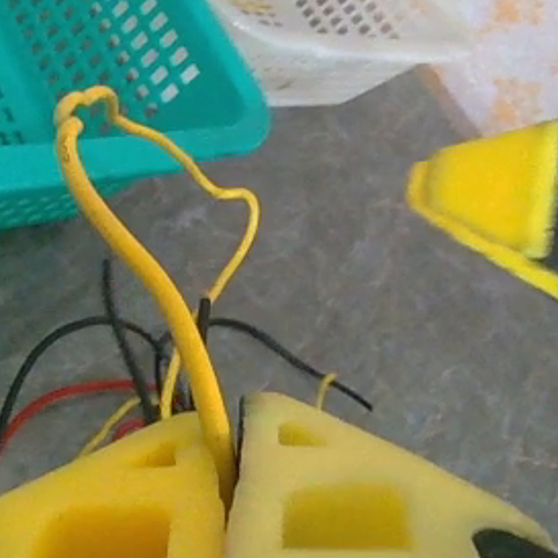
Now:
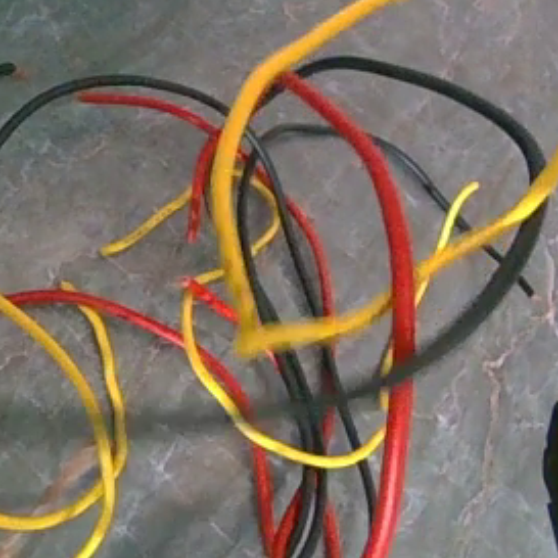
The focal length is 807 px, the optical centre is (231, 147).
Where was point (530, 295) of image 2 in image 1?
hidden
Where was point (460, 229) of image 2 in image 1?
hidden
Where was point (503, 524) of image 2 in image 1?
out of view
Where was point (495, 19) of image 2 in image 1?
[367, 267]
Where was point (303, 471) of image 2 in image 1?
out of view
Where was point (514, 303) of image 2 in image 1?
hidden
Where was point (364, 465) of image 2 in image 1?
out of view
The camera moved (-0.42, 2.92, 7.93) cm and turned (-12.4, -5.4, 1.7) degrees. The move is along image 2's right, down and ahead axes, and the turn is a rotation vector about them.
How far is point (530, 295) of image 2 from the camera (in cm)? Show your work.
In image 1: hidden, so can't triangulate
Depth ≈ 32.7 cm
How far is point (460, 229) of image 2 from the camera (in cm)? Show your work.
In image 1: hidden, so can't triangulate
Depth ≈ 32.5 cm
